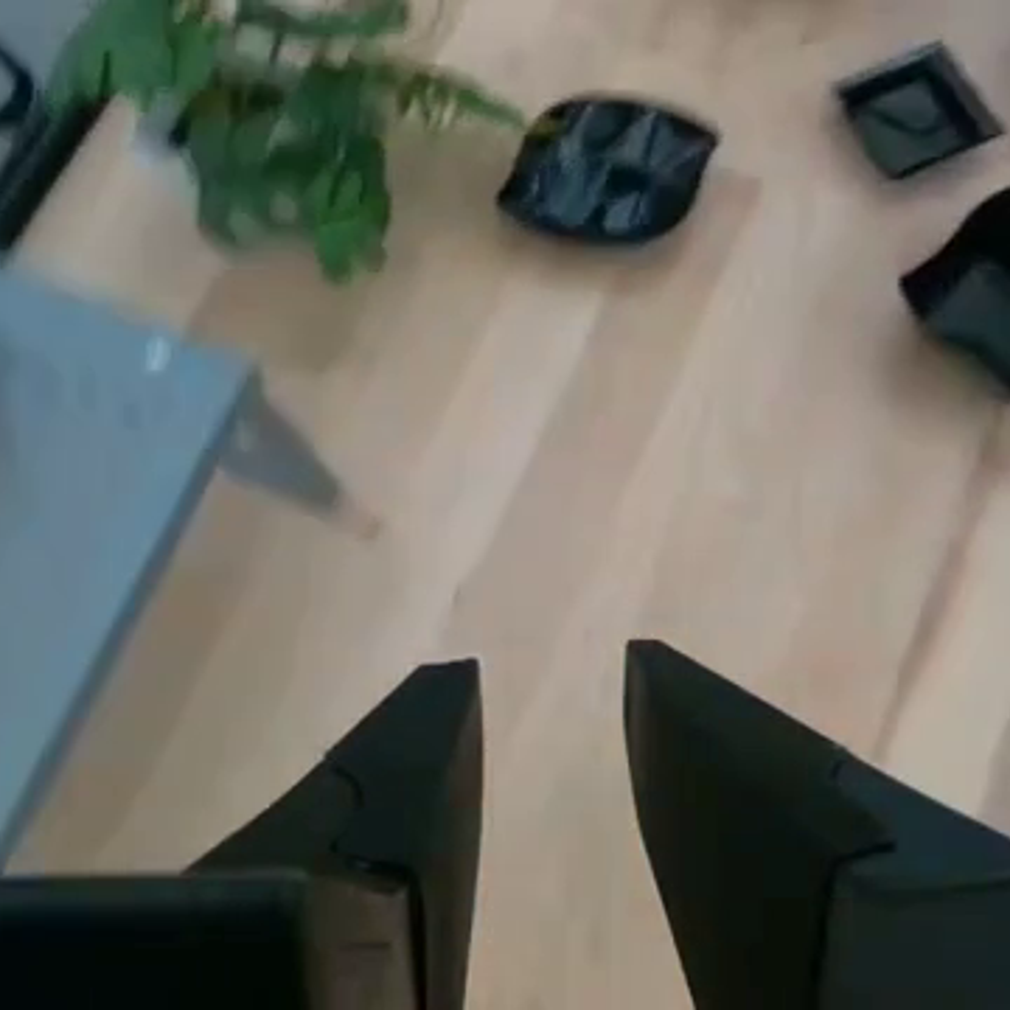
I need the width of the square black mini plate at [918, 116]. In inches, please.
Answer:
2.5
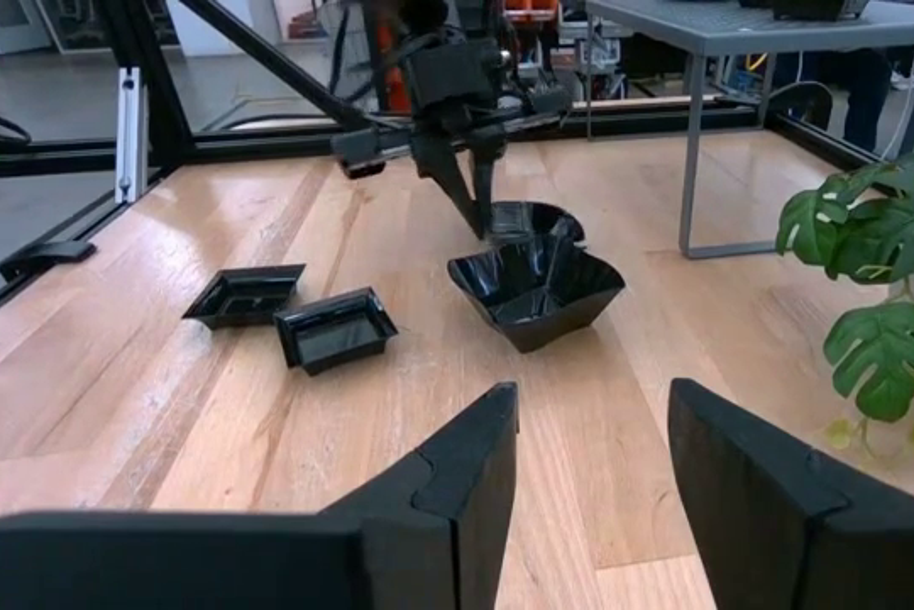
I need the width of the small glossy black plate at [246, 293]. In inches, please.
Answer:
2.4
